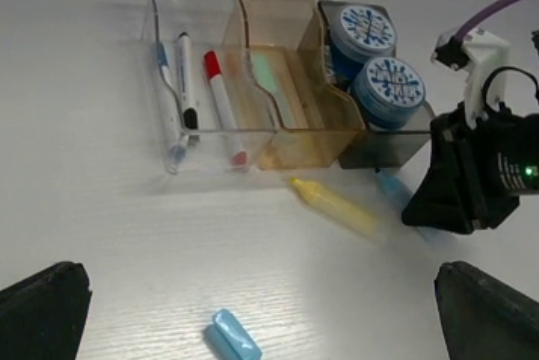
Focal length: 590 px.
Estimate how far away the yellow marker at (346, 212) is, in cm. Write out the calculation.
Real size: about 8.9 cm
Endpoints: (290, 180), (377, 230)
Size in pixels = sqrt((377 - 290)^2 + (230 - 180)^2) = 100 px
Depth = focal length * real size / size in pixels = 590 * 8.9 / 100 = 52.5 cm
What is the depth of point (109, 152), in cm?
47.7
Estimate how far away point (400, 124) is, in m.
0.53
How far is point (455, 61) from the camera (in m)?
0.45
